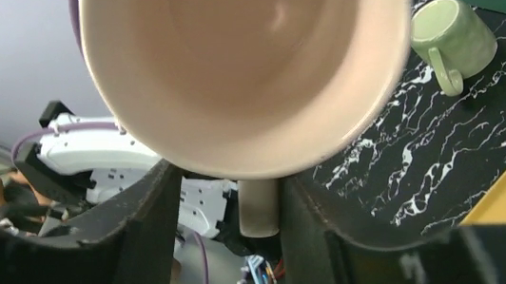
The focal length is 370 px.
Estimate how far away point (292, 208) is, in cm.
11.5
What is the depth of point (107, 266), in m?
0.063
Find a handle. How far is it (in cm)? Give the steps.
Pixel: (449, 79)
Endpoints: (434, 47), (458, 94)
Size in pixels = sqrt((458 - 434)^2 + (94 - 47)^2) = 53 px
True size ≈ 7.0 cm
Depth = focal length * true size / size in pixels = 370 * 7.0 / 53 = 48.9 cm
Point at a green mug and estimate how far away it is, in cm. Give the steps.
Pixel: (451, 38)
Endpoints: (427, 5), (475, 73)
Size in pixels = sqrt((475 - 427)^2 + (73 - 5)^2) = 83 px
True size ≈ 11.4 cm
Depth = focal length * true size / size in pixels = 370 * 11.4 / 83 = 50.8 cm
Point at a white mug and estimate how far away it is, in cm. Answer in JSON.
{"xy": [245, 2], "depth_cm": 12.6}
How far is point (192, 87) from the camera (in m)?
0.129
